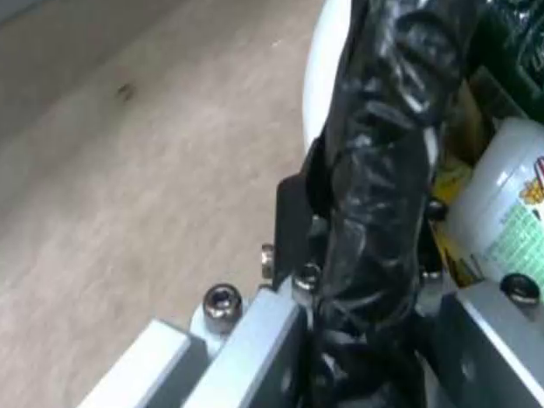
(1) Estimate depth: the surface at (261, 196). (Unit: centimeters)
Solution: 41.1
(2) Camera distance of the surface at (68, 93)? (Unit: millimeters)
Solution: 474
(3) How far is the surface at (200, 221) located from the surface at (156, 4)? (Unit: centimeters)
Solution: 21.7
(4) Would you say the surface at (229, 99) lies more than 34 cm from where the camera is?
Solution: yes
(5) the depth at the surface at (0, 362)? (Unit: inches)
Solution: 15.4
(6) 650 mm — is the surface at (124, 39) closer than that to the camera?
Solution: yes
